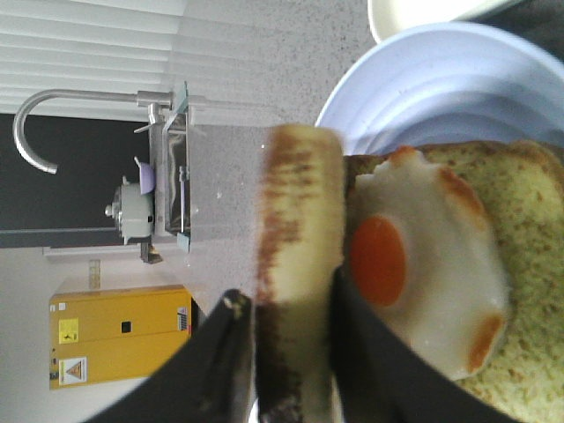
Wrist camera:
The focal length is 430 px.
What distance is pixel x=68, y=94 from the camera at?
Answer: I'd estimate 42.5 in.
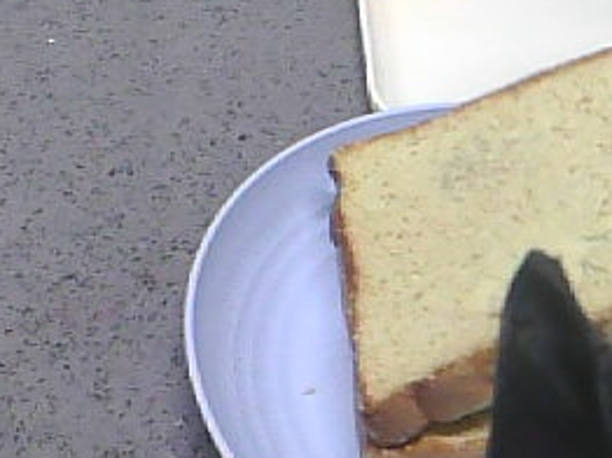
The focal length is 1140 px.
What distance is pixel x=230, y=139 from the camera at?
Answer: I'd estimate 18.5 in.
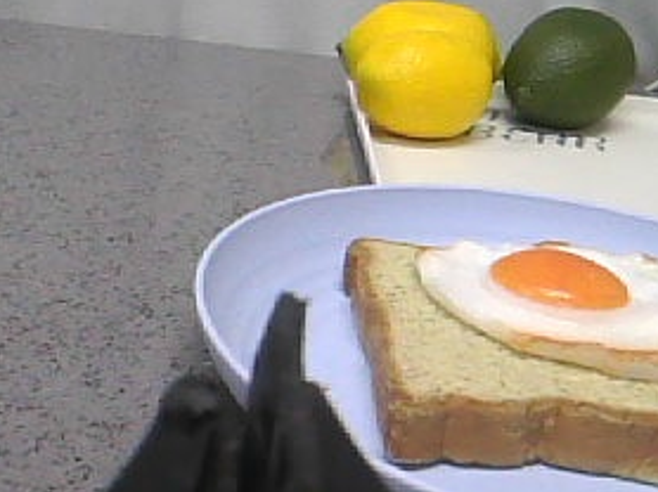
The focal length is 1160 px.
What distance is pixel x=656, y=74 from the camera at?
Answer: I'd estimate 31.9 in.
